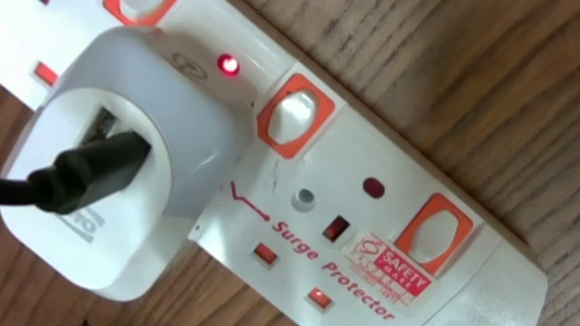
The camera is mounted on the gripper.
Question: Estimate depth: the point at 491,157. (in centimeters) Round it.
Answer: 15 cm.

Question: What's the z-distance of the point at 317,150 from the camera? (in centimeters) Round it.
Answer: I'd say 14 cm.

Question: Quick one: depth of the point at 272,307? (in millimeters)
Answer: The camera is 184 mm from the point at 272,307.

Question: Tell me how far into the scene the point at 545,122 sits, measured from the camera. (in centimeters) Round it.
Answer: 14 cm.

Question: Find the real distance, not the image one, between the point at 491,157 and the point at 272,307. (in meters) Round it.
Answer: 0.10 m

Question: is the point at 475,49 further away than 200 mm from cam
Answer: no

